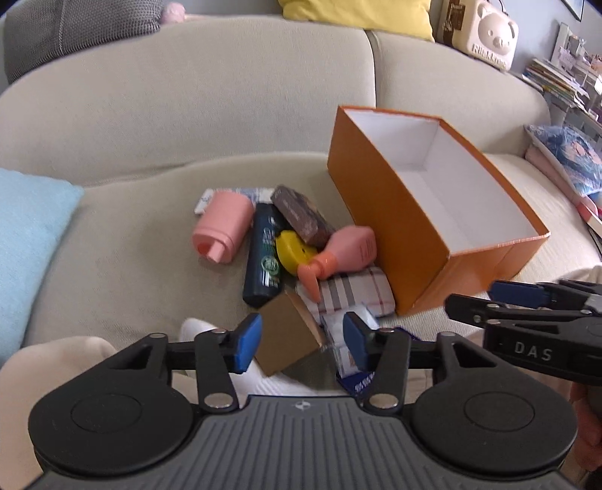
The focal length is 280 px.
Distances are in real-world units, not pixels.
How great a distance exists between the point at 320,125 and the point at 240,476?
22.82 inches

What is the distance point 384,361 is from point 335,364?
188mm

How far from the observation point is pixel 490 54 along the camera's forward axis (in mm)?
560

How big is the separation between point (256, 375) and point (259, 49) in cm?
53.4

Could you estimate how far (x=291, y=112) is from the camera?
506 millimetres

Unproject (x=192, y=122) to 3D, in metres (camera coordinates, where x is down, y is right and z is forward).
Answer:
(-0.238, -0.206, 0.460)

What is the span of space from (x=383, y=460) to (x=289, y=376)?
0.219 metres

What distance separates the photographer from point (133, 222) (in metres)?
0.355

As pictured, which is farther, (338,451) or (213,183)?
(213,183)

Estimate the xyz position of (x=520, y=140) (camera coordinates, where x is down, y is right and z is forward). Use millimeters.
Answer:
(-378, 756, 702)

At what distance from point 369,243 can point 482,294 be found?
187mm

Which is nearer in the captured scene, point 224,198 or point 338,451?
point 338,451

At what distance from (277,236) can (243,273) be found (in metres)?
0.057

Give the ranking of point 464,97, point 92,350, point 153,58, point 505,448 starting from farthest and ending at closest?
point 464,97, point 153,58, point 92,350, point 505,448

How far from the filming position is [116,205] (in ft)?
1.236

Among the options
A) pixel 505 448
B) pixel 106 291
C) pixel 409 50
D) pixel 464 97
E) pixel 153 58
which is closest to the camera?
pixel 505 448

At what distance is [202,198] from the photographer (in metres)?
0.383

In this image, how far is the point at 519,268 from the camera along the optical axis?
0.996 feet

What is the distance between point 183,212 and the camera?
0.376 meters

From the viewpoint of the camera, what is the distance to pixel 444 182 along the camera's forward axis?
0.455 m

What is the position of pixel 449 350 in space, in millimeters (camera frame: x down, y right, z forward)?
(32, 48, 78)

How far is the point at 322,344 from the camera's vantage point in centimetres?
23.6

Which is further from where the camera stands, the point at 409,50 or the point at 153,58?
the point at 409,50
